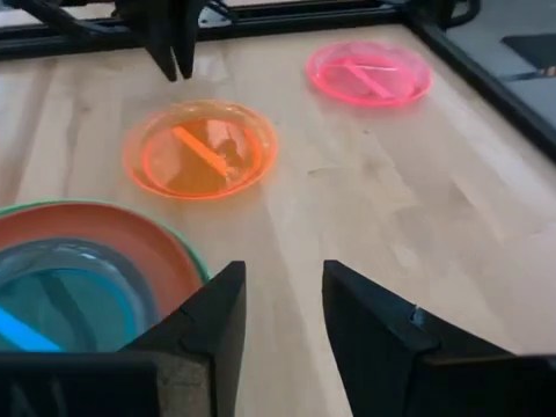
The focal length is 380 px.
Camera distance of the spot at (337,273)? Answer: around 3.8 inches
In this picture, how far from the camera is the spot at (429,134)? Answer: around 17.1 inches
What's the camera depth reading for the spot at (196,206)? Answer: around 13.5 inches
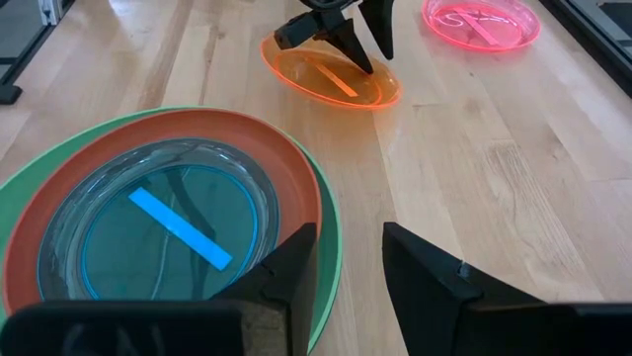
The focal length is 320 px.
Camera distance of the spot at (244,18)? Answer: around 18.2 inches
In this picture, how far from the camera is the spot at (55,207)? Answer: around 8.6 inches
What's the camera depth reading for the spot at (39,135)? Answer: around 13.0 inches
